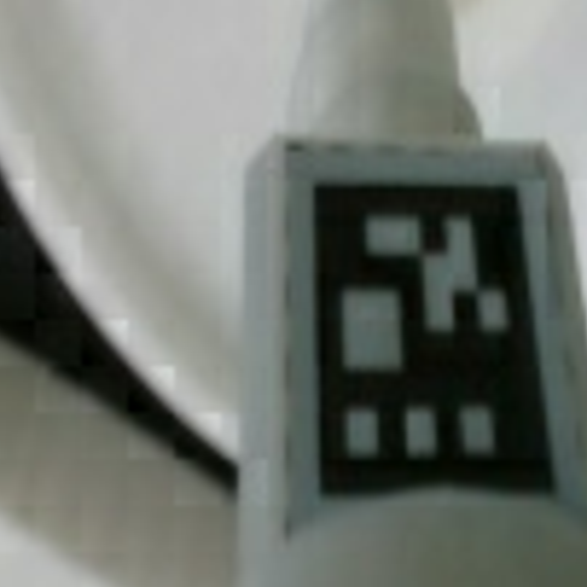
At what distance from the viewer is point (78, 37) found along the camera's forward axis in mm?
196

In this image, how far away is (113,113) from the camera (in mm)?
201

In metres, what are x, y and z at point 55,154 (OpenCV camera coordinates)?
(-0.050, -0.016, 0.197)

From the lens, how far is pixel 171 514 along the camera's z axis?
0.767 ft

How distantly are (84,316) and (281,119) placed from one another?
0.07 meters

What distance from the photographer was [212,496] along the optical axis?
237 mm

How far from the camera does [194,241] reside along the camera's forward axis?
0.21 metres

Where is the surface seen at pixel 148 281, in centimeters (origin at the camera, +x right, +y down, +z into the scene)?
(-3.2, -0.1, 20.5)

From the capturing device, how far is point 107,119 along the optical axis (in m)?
0.20

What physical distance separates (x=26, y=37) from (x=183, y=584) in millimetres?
84

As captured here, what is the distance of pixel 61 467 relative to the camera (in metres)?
0.23

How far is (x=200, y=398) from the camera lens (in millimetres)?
213

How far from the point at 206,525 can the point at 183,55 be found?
0.07 meters

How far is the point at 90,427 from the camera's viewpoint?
0.23 metres

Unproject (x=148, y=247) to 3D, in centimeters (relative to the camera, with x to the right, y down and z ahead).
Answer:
(-3.2, -0.6, 20.5)
